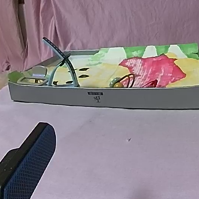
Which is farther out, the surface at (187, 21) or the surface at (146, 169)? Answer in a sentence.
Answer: Of the pair the surface at (187, 21) and the surface at (146, 169), the one farther out is the surface at (187, 21).
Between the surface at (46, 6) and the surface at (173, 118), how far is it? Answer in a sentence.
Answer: A string stretched from the surface at (173, 118) to the surface at (46, 6) would measure 109.1 centimeters.
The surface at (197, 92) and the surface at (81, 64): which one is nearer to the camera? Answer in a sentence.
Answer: Looking at the surface at (197, 92) and the surface at (81, 64), what sits nearer the lens is the surface at (197, 92).
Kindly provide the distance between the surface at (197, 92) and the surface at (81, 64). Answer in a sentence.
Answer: Measured in 3D, the distance from the surface at (197, 92) to the surface at (81, 64) is 33.1 centimeters.
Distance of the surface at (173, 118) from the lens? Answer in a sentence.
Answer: Seen from the camera, the surface at (173, 118) lies at a depth of 29.6 centimeters.
